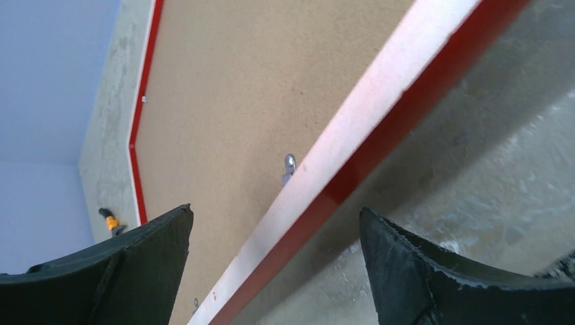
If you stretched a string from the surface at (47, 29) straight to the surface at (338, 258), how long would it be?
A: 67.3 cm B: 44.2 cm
A
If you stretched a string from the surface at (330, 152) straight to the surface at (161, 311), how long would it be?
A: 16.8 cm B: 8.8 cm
B
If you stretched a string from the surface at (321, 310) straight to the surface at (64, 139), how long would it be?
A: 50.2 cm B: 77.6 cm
B
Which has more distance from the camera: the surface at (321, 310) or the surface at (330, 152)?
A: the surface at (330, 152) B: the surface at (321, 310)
B
